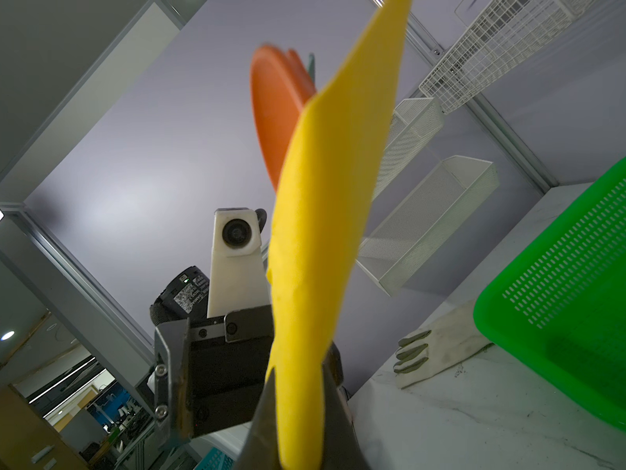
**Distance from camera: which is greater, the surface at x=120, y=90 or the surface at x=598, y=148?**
the surface at x=120, y=90

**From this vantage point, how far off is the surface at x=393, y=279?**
55.7 centimetres

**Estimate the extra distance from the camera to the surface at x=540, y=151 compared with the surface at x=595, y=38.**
22.0 centimetres

